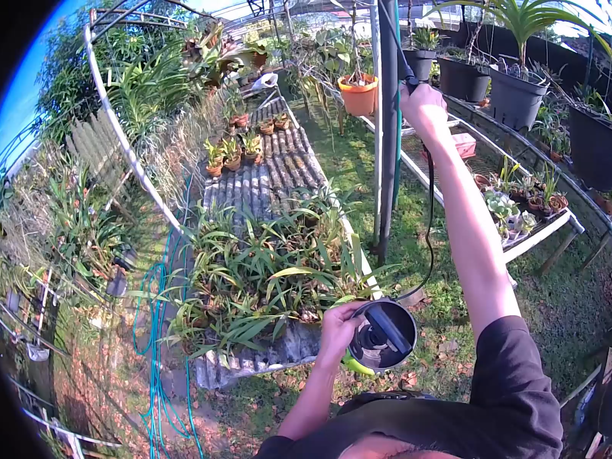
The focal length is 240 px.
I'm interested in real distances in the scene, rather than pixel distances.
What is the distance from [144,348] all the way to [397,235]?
2.387 m

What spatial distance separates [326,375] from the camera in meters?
0.371

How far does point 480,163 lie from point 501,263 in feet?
9.049

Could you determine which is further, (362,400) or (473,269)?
(362,400)

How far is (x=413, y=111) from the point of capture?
316 millimetres

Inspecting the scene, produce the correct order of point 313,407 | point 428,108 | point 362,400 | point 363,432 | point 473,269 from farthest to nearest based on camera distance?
point 362,400 > point 313,407 > point 428,108 > point 473,269 > point 363,432

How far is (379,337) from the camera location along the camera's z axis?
1.410 feet

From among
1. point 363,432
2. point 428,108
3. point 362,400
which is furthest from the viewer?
point 362,400

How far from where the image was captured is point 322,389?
0.363 meters

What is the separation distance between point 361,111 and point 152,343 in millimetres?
2176

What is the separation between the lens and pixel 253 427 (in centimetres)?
106.2

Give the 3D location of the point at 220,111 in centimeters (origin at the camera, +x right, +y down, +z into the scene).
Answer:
(-99.7, -129.7, 226.4)

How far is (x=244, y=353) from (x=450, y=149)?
102.8cm

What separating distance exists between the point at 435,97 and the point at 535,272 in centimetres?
189.9

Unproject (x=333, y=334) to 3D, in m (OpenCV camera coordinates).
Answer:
(0.046, 0.191, 0.394)

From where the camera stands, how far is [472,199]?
272 mm

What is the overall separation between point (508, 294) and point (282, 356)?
33.98 inches

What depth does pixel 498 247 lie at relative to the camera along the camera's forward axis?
0.252 meters

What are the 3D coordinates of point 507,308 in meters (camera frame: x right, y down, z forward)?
(0.253, 0.103, 0.205)

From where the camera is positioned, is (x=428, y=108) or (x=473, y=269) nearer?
(x=473, y=269)

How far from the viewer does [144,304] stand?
5.800 ft

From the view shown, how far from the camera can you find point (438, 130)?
0.292 m

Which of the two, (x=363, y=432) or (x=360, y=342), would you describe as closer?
(x=363, y=432)
